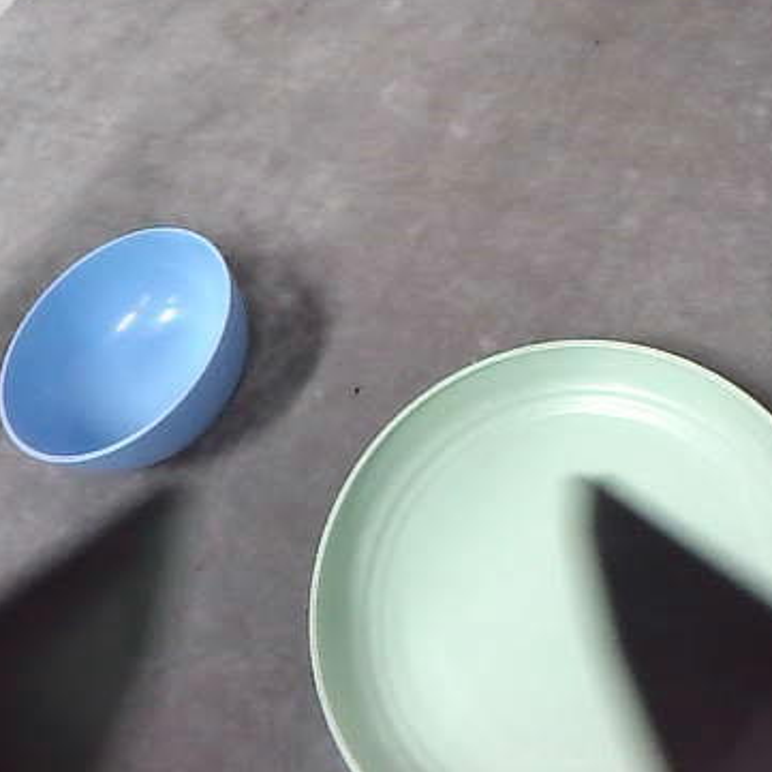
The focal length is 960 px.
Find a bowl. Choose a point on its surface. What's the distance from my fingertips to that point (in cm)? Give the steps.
Where the fingertips would meet: pixel (384, 508), depth ≈ 12.3 cm
Bowl: pixel (120, 347), depth ≈ 52.7 cm
Forward = object depth - fingertip depth = 52.7 - 12.3 = 40.4 cm
Right of the fingertips ≈ -14.1 cm
Down from the fingertips ≈ 0.9 cm
Distance = √(forward² + right² + down²) = √(40.4² + (-14.1)² + 0.9²) = 42.8 cm
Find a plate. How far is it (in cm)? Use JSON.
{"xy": [510, 561], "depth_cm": 38.3}
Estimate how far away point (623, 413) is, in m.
0.394
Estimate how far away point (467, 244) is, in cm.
48.7
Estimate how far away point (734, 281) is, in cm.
41.7
